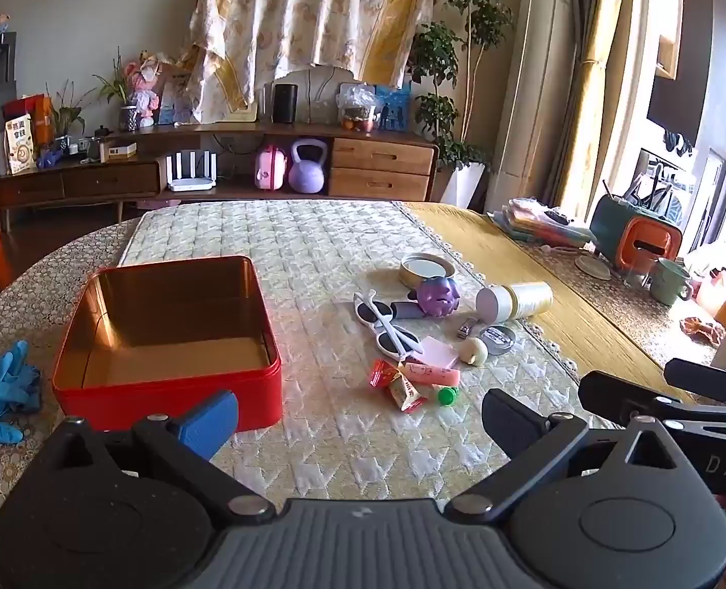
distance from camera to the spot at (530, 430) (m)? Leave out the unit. 0.097
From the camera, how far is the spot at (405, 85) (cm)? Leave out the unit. 178.9
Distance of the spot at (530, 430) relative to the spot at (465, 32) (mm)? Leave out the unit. 2084
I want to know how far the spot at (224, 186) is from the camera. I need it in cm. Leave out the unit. 179.1
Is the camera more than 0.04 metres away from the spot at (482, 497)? yes
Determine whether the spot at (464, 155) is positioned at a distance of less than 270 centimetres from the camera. yes
